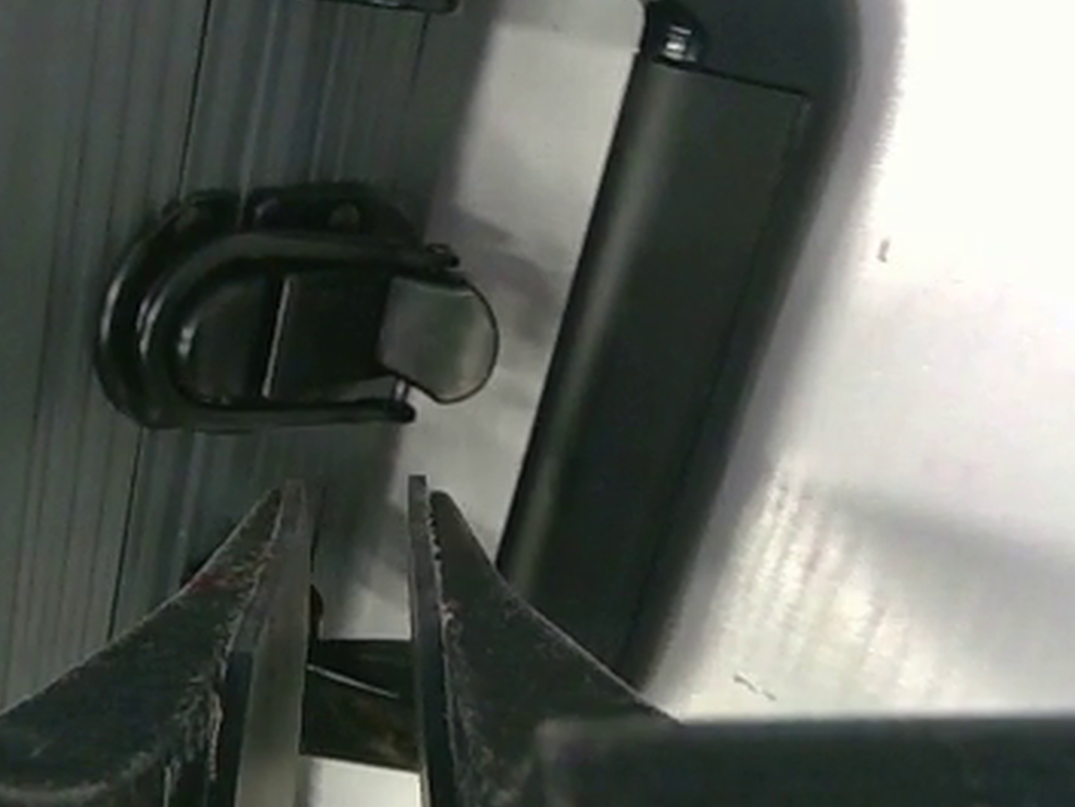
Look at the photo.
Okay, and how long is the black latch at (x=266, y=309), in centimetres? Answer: Best guess, 5.7 centimetres.
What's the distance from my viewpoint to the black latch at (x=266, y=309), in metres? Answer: Roughly 0.175 metres from the viewpoint.
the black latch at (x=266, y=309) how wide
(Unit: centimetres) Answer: Maybe 3.6 centimetres.
